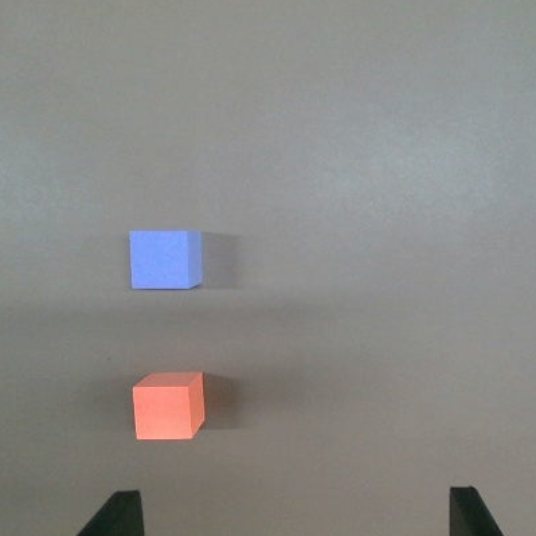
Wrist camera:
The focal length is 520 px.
If the camera had to dodge the orange block at <168, 399>, which way should it dodge, left or right?
Options: right | left
-> right
If the photo is trimmed a little at a time from the top, which of the orange block at <168, 399> or the blue block at <164, 255> gets cut off first?
Options: the blue block | the orange block
-> the blue block
